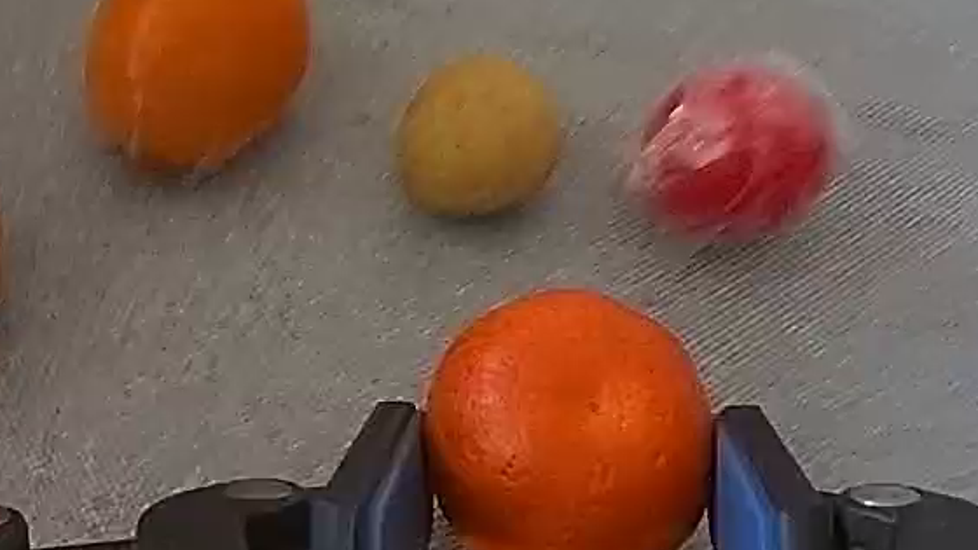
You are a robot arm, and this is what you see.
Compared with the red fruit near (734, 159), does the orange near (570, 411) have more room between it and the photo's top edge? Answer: Yes
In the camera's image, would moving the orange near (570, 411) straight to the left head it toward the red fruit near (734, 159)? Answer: No
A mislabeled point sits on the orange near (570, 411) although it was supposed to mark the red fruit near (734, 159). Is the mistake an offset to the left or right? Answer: Left
